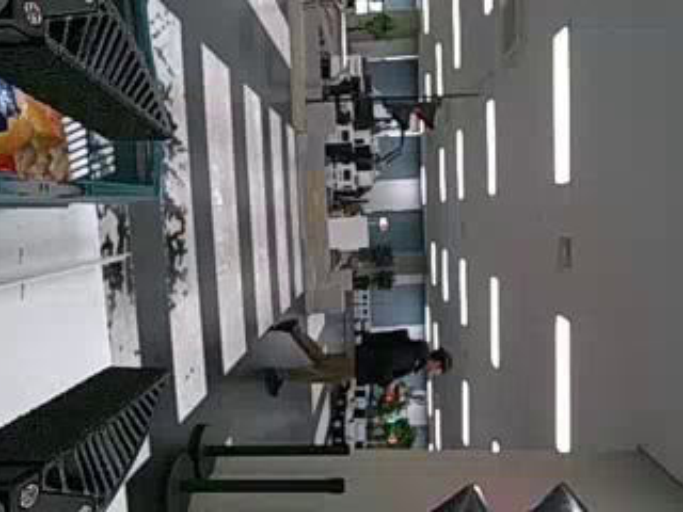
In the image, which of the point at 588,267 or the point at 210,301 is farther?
the point at 588,267

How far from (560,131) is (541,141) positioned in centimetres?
51.8

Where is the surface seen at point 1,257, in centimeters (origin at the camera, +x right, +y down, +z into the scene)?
(-33.7, 0.1, 44.8)

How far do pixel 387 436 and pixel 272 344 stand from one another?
647.3 centimetres

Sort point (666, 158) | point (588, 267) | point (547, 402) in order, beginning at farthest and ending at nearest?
1. point (547, 402)
2. point (588, 267)
3. point (666, 158)

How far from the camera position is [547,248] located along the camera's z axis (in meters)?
4.375

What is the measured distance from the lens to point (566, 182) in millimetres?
3867

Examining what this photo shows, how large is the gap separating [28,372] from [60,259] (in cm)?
13.3

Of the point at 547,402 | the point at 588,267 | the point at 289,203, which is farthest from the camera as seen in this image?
the point at 289,203

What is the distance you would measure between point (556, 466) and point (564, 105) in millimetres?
2781

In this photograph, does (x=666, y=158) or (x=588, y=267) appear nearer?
(x=666, y=158)

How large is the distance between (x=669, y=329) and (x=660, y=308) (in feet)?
0.425

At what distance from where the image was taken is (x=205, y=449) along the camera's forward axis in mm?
2727

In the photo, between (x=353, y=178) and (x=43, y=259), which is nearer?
(x=43, y=259)

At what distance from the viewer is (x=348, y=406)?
31.333ft

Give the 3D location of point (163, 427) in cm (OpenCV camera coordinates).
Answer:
(-89.1, 85.9, 228.9)

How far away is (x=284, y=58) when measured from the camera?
580.7 cm

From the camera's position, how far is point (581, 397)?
147.14 inches

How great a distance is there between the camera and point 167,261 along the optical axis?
7.879ft

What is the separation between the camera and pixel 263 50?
4.708 meters

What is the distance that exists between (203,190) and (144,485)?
5.585 ft

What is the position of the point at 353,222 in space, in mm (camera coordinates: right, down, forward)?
(217, -638, 8927)

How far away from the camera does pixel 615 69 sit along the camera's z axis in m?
3.053
